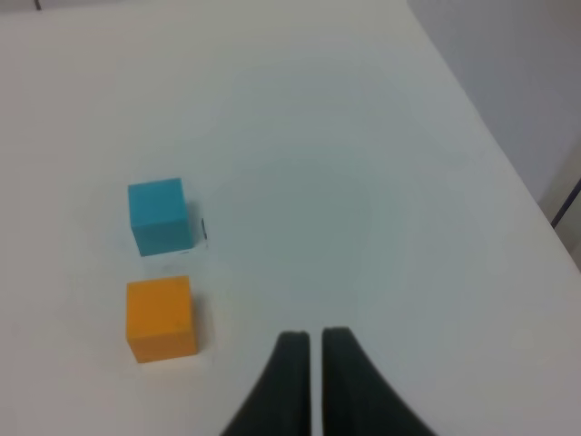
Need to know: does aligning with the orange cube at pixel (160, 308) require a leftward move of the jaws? yes
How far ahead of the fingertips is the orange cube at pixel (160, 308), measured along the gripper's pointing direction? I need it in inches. 8.3 inches
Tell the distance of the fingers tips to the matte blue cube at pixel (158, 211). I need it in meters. 0.303 meters
